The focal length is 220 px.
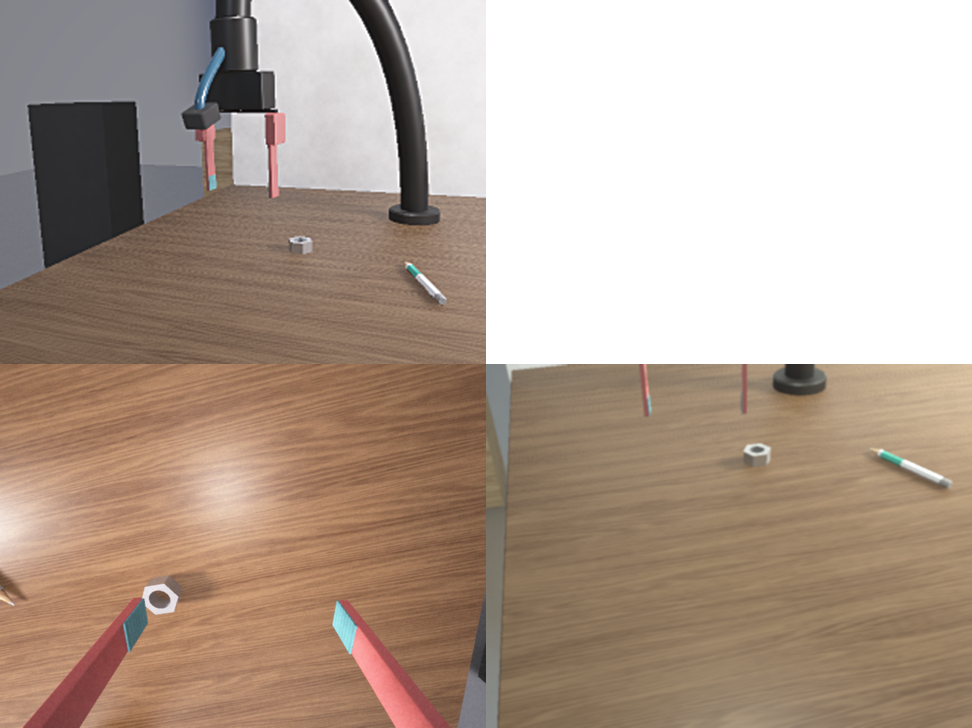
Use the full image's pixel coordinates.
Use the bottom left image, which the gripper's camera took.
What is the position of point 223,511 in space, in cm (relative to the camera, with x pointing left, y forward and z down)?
(1.7, 20.0, -3.1)

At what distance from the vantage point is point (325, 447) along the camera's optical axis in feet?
0.595

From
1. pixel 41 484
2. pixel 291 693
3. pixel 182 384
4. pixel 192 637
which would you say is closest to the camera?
pixel 182 384

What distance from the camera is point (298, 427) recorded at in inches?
6.93

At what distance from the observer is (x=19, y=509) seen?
19.8 centimetres

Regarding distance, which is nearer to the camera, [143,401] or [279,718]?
[143,401]

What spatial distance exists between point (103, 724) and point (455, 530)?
47.7 cm

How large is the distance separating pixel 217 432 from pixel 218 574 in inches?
5.04

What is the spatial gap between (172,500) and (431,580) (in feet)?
0.875

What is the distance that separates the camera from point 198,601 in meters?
0.233

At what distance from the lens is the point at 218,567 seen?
0.219 metres

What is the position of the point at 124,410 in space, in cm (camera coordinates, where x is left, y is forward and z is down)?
(9.1, 17.1, -10.5)

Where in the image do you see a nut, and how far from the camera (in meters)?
[158, 601], 0.224 meters

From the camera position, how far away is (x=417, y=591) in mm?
230

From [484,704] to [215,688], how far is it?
182.9 centimetres

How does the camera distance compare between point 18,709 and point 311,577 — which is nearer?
point 311,577

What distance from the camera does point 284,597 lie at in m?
0.232

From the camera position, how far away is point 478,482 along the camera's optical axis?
0.192 meters
